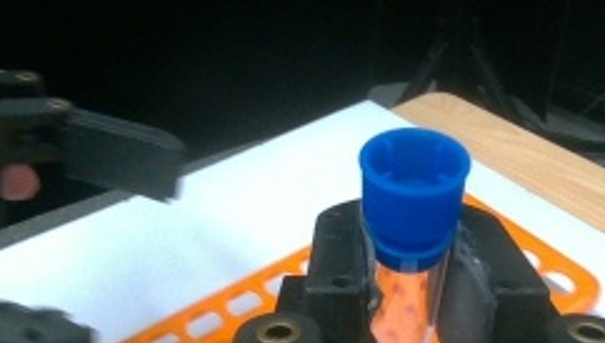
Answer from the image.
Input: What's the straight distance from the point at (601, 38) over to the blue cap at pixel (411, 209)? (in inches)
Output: 58.8
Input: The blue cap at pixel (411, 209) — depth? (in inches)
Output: 2.7
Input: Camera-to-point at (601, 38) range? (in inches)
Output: 52.2
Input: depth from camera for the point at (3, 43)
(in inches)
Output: 37.4
